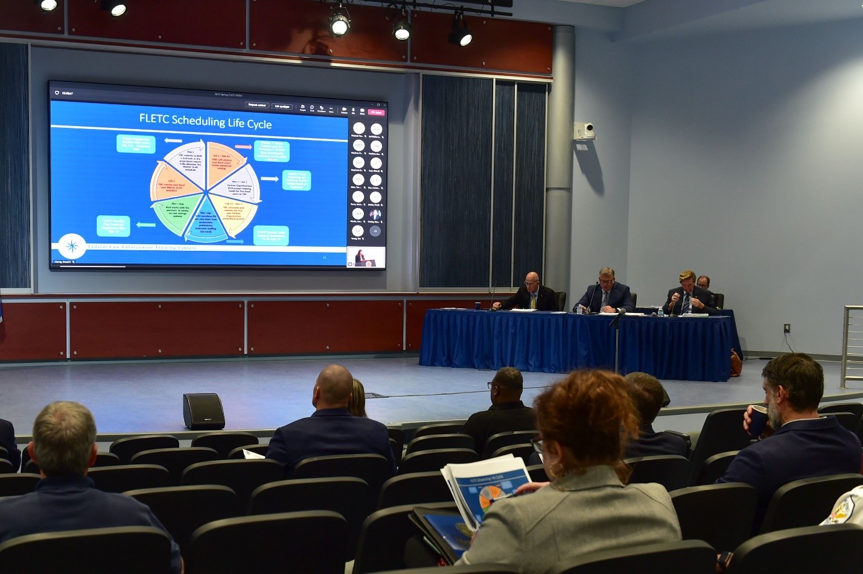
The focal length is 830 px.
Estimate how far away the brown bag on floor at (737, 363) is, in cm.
843.0
